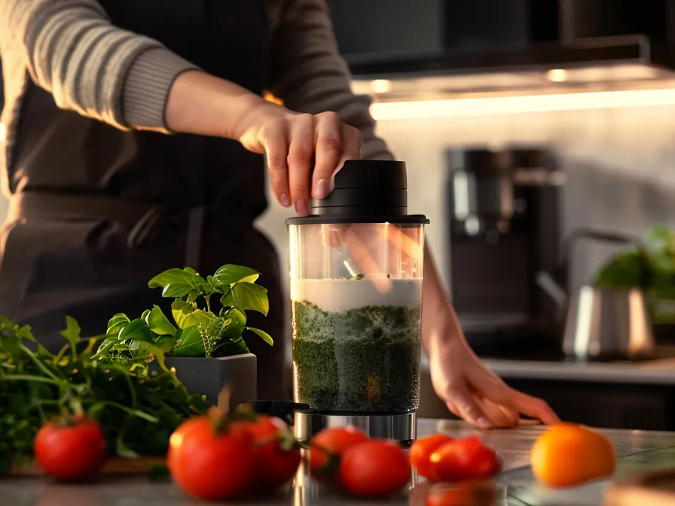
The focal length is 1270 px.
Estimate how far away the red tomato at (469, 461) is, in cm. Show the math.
Edge pixels: (429, 465), (499, 458)
Physical size ≈ 4.5 cm
Apparent size = √((499 − 429)² + (465 − 458)²) = 70 px
Depth = focal length × physical size / apparent size = 1270 × 4.5 / 70 = 81.6 cm
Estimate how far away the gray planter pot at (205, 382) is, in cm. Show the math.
Edge pixels: (164, 363), (256, 359)
Physical size ≈ 7.1 cm
Apparent size = √((256 − 164)² + (363 − 359)²) = 92 px
Depth = focal length × physical size / apparent size = 1270 × 7.1 / 92 = 98.0 cm
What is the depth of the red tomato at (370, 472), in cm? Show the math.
Edge pixels: (338, 470), (411, 469)
Physical size ≈ 4.4 cm
Apparent size = √((411 − 338)² + (470 − 469)²) = 73 px
Depth = focal length × physical size / apparent size = 1270 × 4.4 / 73 = 76.5 cm
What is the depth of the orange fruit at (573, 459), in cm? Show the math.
Edge pixels: (529, 456), (617, 456)
Physical size ≈ 5.2 cm
Apparent size = 617 − 529 = 88 px
Depth = focal length × physical size / apparent size = 1270 × 5.2 / 88 = 75.0 cm
